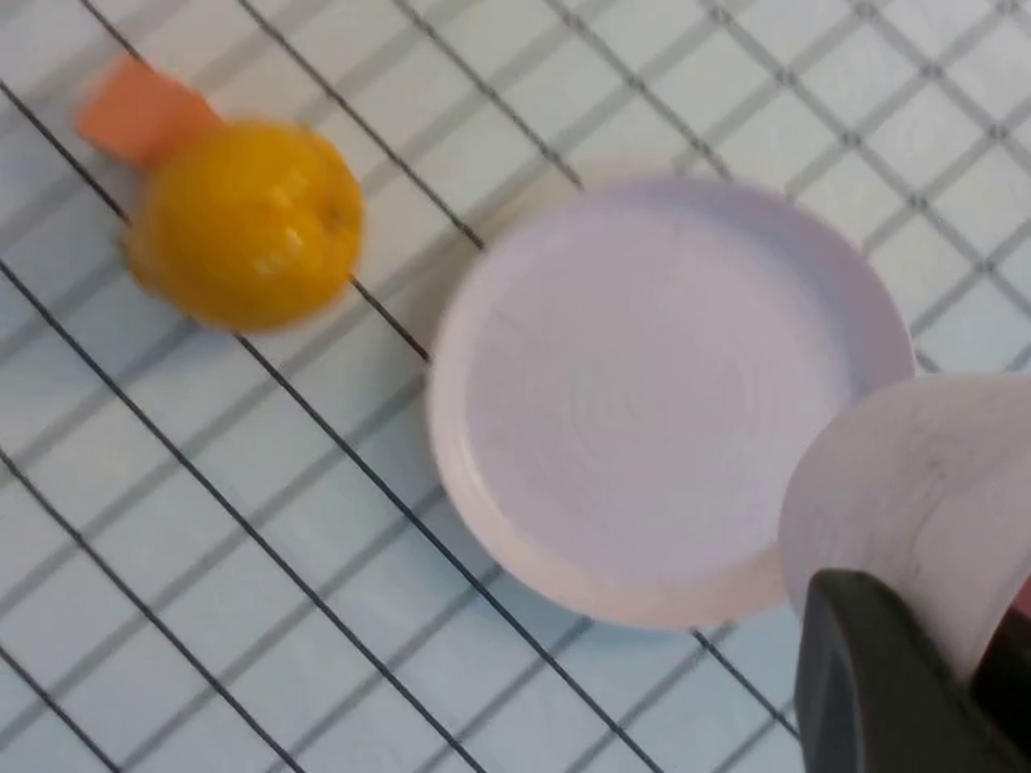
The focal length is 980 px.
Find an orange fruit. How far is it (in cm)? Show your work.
Pixel: (245, 232)
Edges: (148, 181), (353, 267)
Size in the image = sqrt((353 - 148)^2 + (267 - 181)^2) = 222 px
Actual size ≈ 7.2 cm
Distance = focal length * actual size / size in the image = 980 * 7.2 / 222 = 31.8 cm
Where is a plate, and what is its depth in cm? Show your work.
Pixel: (650, 350)
Edges: (536, 588), (766, 193)
Size in the image = sqrt((766 - 536)^2 + (588 - 193)^2) = 457 px
Actual size ≈ 17.8 cm
Distance = focal length * actual size / size in the image = 980 * 17.8 / 457 = 38.2 cm
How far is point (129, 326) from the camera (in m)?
0.38
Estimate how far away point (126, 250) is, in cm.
34.4
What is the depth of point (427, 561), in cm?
38.0
